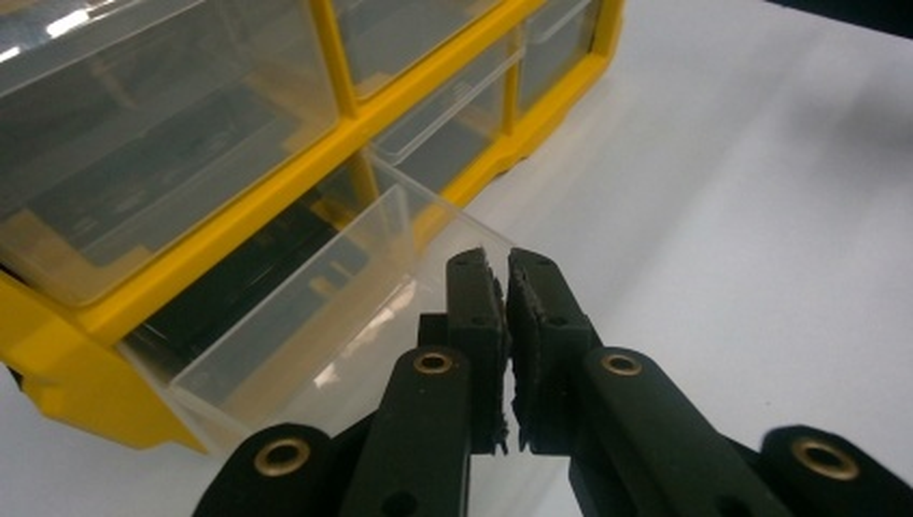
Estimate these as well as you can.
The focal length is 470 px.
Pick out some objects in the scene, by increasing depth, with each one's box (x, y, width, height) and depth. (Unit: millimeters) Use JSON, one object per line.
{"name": "clear plastic drawer", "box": [0, 0, 338, 304], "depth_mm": 129}
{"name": "yellow drawer organizer", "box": [0, 0, 622, 450], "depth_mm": 136}
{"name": "clear plastic drawer", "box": [121, 159, 389, 291], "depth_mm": 204}
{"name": "clear plastic drawer", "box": [373, 37, 150, 155], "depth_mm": 265}
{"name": "clear plastic drawer", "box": [519, 0, 82, 114], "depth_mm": 314}

